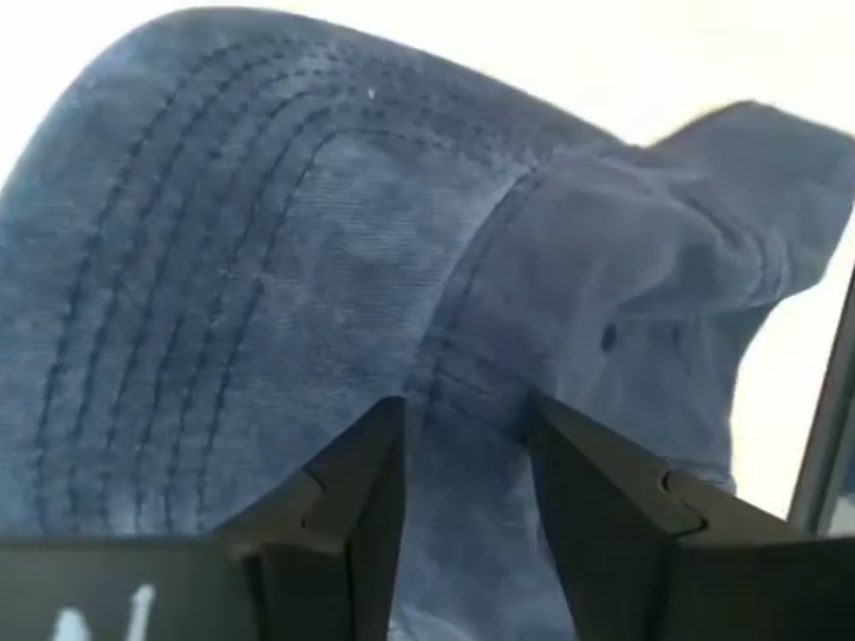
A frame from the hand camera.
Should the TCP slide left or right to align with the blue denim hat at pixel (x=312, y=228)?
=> left
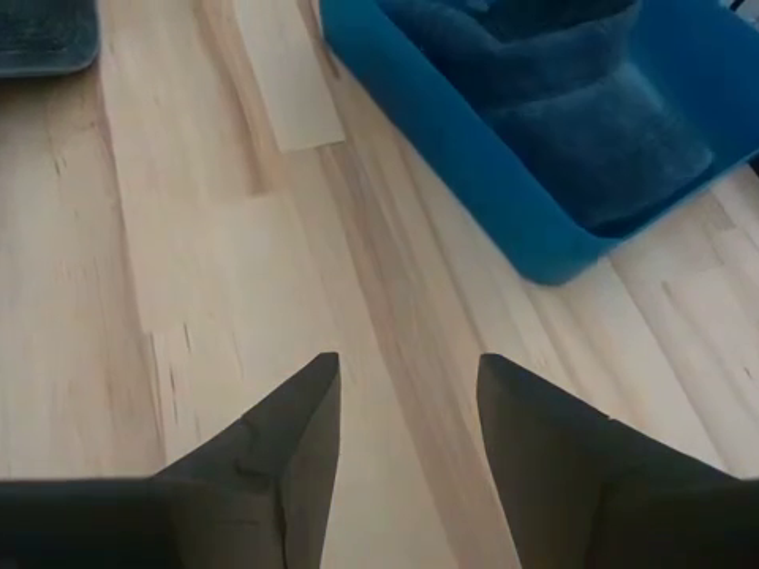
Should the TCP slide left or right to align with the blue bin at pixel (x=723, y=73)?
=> right
